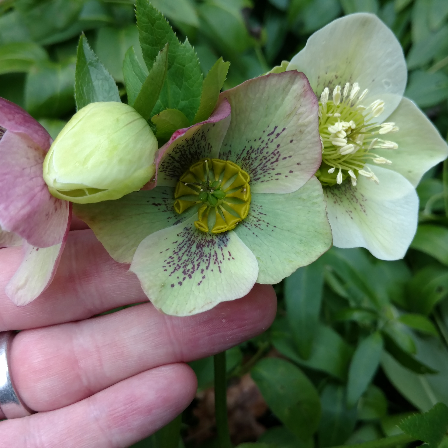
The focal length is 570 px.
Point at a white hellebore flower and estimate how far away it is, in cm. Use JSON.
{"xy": [368, 135], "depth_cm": 15.5}
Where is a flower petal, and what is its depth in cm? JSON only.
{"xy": [192, 269], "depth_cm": 13.3}
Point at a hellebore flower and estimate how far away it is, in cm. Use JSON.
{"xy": [226, 201], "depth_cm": 14.5}
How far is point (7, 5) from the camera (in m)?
0.228
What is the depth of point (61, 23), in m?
0.217
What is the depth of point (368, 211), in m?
0.150
